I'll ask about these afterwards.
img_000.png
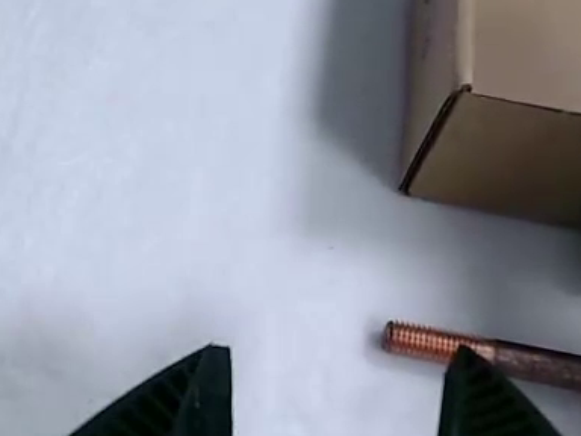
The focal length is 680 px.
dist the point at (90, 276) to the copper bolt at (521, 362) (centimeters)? 12.2
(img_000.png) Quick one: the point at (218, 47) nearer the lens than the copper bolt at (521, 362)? no
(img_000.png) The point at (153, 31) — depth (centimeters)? 24.5
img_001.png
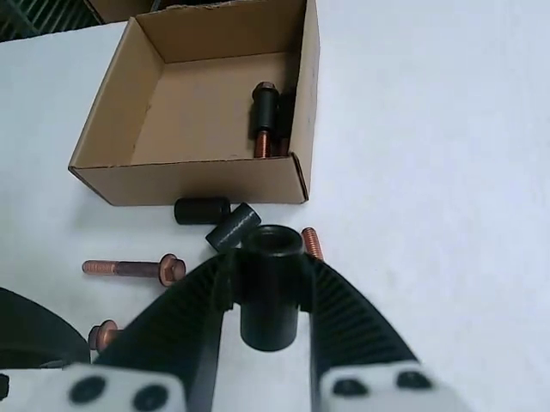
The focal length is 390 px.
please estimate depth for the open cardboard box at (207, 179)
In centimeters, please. 24.6
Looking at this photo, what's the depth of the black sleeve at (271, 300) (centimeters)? 12.7
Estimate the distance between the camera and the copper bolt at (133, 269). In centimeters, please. 24.9
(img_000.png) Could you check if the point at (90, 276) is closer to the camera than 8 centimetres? no
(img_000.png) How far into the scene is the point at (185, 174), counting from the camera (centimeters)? 21.5
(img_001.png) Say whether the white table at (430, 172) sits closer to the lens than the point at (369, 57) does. yes
